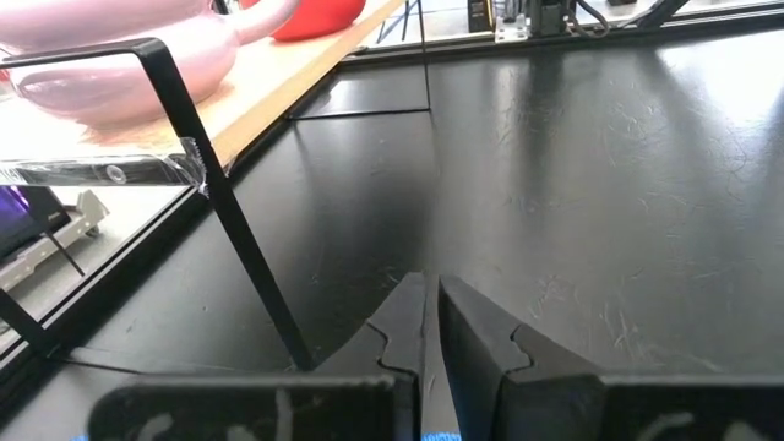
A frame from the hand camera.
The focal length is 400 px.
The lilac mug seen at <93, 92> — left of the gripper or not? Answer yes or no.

Yes.

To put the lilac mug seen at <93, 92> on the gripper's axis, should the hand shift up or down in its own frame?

up

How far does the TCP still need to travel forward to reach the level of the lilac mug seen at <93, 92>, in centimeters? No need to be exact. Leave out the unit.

5

